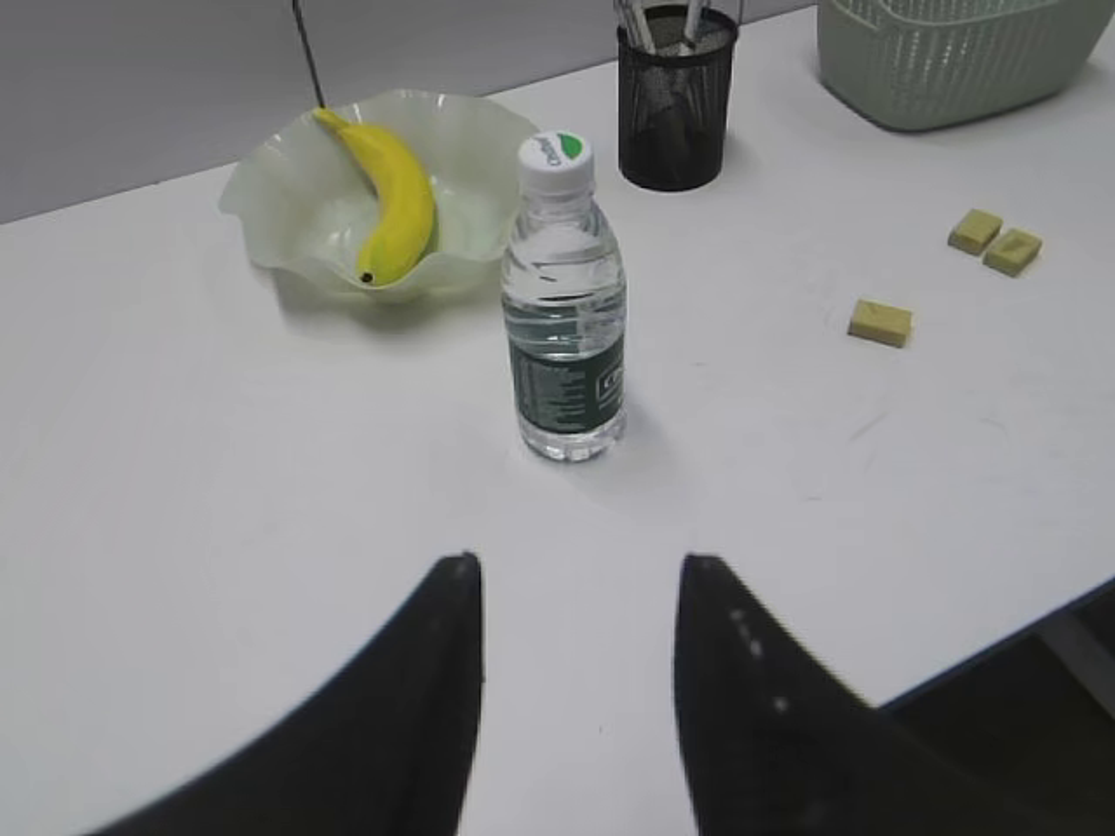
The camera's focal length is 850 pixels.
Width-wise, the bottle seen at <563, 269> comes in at 2 inches.
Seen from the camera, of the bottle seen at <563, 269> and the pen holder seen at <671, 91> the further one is the pen holder.
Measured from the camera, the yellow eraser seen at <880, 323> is 20 inches away.
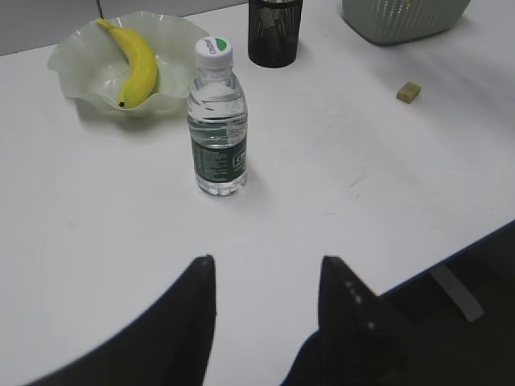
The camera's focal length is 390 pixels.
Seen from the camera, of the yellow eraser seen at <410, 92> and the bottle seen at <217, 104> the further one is the yellow eraser.
